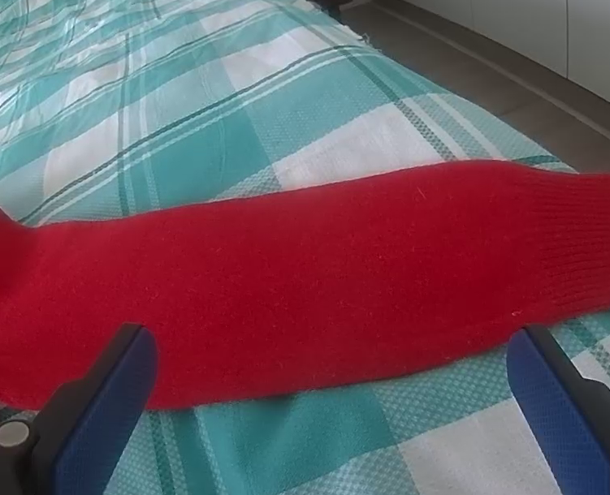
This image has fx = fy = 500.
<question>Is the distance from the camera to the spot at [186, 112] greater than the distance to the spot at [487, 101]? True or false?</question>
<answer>False</answer>
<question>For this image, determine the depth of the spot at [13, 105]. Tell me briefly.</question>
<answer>It's about 56.5cm away.</answer>
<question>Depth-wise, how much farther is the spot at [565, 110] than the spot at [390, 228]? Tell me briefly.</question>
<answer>Looks like 81.3cm.</answer>
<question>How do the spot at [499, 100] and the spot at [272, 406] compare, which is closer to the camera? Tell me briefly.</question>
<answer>Should be the spot at [272, 406].</answer>
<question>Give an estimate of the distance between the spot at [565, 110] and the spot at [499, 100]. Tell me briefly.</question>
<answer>Roughly 17.1cm in a straight line.</answer>
